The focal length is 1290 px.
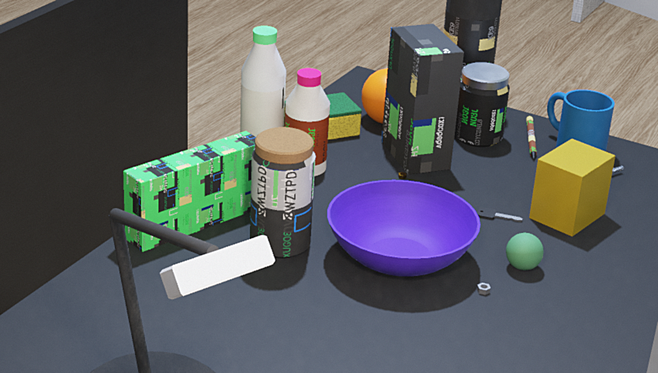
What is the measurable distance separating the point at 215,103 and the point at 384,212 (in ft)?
6.62

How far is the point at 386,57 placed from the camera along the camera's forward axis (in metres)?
3.85

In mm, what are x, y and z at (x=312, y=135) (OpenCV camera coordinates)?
(-21, -64, 1626)

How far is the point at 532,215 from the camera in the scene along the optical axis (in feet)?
5.21

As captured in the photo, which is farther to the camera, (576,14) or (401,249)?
(576,14)

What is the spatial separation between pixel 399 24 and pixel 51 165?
2.33 meters

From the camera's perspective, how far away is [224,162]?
1505mm

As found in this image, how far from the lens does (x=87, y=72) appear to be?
6.271 ft

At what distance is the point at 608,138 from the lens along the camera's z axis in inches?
70.77

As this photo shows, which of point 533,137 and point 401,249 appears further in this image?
point 533,137

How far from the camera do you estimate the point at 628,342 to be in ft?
4.51

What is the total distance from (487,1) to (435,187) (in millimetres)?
335

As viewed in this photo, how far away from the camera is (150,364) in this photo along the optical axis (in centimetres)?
126.6

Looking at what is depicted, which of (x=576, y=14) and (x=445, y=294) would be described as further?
(x=576, y=14)

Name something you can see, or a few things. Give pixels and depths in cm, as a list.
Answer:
- bottle (262, 85): 161.6 cm
- key (493, 214): 158.7 cm

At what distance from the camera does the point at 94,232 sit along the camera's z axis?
2.05 m

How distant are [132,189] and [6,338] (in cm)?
22.8

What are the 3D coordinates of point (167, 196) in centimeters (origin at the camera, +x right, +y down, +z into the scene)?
(-18.3, 1.2, 146.7)
